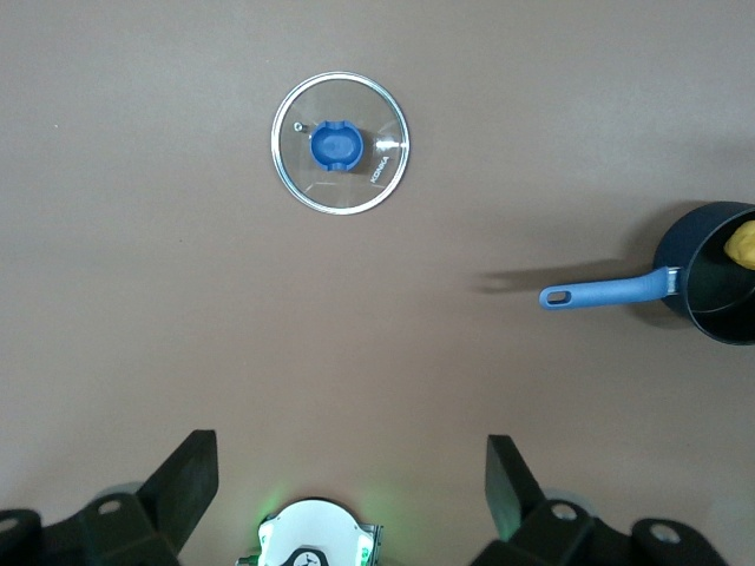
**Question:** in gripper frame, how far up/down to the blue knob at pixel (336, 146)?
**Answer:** You'd move 193 millimeters up.

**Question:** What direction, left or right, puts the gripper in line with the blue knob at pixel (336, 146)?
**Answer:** The blue knob at pixel (336, 146)? left.

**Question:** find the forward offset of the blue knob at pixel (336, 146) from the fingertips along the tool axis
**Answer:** Looks like 383 millimeters.

